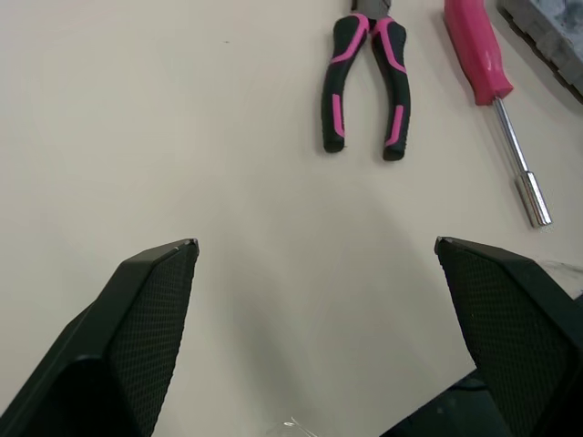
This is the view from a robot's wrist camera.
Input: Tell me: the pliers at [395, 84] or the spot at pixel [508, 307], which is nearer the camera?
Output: spot at pixel [508, 307]
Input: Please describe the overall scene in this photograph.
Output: The photograph looks down on a pale, smooth surface with several items near its upper edge, including a pair of pliers with black and pink handles and a tool with a pink handle and a metal shaft. Part of a grey object is visible in the upper right corner. Two dark gripper fingers extend into view from the lower left and lower right.
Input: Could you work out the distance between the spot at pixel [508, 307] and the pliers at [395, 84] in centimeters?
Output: 17.4
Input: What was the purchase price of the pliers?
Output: The photo cannot tell that.
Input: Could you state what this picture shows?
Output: The picture shows hand tools with pink on their handles and part of a grey object on a pale surface, viewed between two dark gripper fingers.
